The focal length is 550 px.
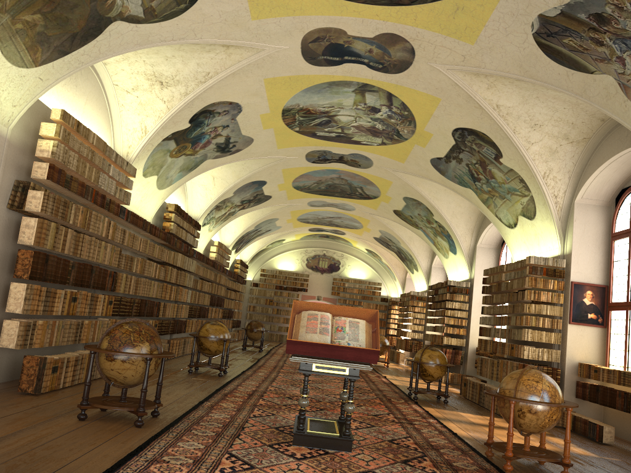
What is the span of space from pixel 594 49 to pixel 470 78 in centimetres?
311

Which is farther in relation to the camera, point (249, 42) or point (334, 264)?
point (334, 264)

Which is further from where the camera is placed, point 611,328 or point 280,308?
point 280,308

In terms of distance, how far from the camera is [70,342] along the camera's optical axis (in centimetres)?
1069

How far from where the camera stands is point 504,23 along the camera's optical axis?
30.7ft

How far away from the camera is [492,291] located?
1549 centimetres

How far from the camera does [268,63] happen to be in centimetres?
1219

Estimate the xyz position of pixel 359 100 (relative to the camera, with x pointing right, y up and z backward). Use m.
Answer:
(1.15, 3.82, -14.22)

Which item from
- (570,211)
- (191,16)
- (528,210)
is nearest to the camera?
(191,16)

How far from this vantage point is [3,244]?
30.1 ft

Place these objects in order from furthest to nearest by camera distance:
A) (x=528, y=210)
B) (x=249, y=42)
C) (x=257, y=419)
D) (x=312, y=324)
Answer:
(x=528, y=210), (x=249, y=42), (x=257, y=419), (x=312, y=324)

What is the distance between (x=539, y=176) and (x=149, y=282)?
34.7 ft

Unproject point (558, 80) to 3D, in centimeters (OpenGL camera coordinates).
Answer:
(441, 303, -992)

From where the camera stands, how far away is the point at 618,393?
10.8 metres

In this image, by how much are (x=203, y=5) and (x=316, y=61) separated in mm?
3352

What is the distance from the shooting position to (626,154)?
11395mm

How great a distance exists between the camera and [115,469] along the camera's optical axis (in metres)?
5.43

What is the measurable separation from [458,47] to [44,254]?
8492 millimetres

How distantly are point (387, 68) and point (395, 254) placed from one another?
20.9m

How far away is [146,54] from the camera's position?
11430mm

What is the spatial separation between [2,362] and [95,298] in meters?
2.41

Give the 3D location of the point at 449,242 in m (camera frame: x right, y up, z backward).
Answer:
(5.44, 0.18, -22.17)

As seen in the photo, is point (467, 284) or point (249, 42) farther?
point (467, 284)
